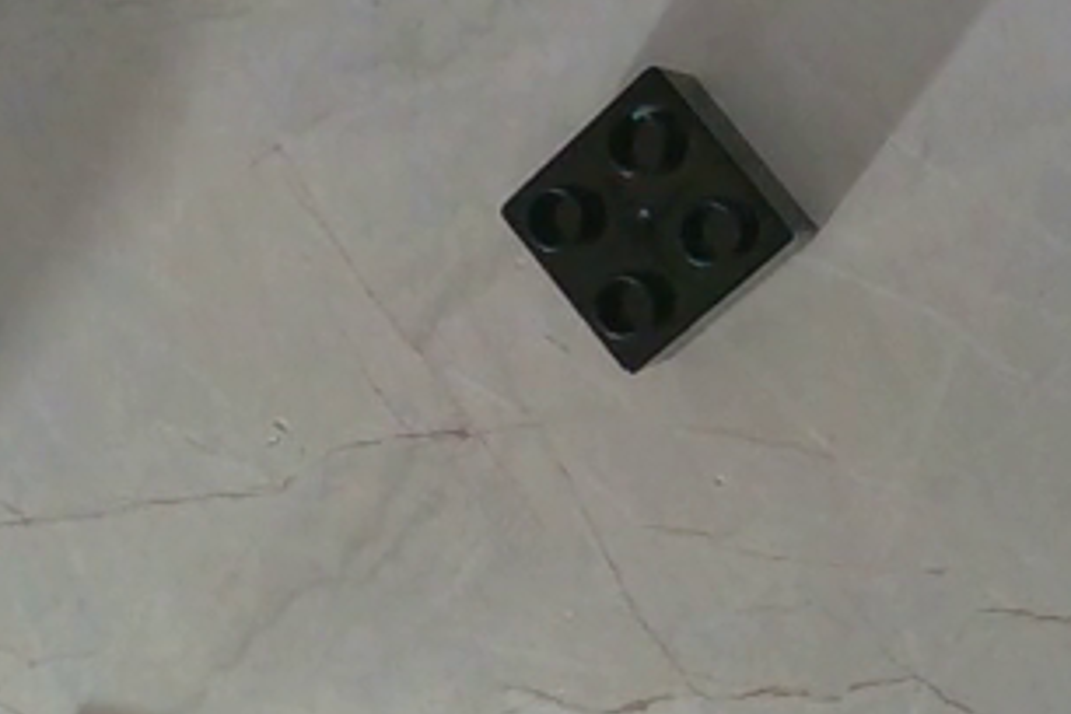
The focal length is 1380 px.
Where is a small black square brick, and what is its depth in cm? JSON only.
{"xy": [656, 215], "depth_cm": 19.4}
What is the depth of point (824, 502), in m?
0.212
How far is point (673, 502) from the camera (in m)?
0.221
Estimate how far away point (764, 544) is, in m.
0.217
